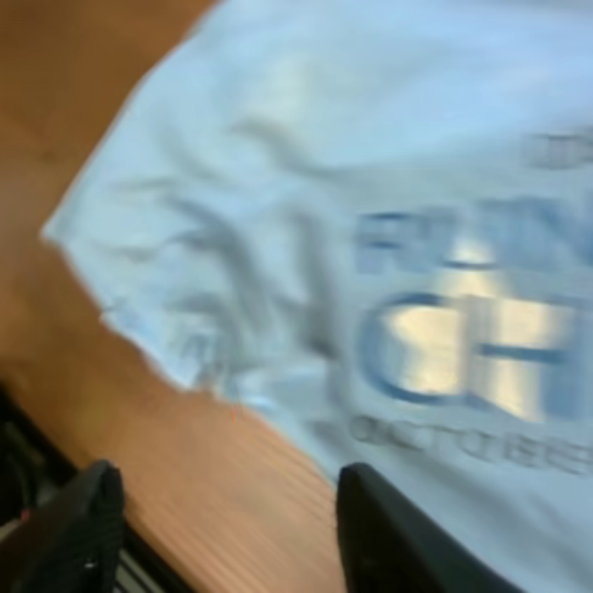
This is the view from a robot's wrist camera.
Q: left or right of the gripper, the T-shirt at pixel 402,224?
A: Right.
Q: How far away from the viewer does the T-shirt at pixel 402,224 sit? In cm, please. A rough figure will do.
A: 26 centimeters.
